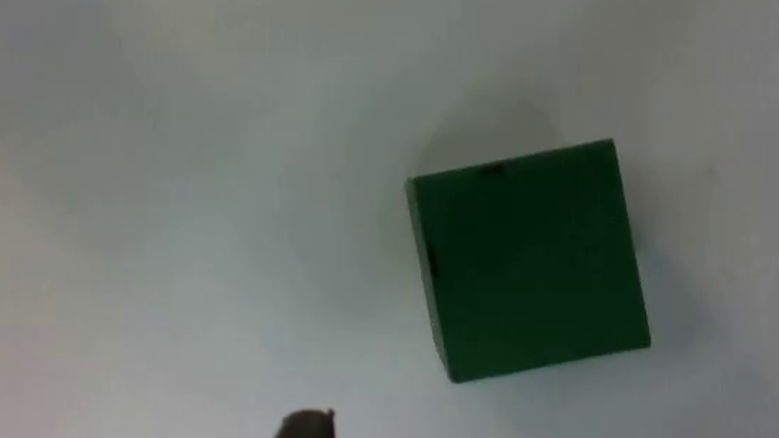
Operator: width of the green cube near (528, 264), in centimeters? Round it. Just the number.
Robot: 5
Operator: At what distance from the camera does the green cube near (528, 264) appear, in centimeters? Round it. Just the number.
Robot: 21
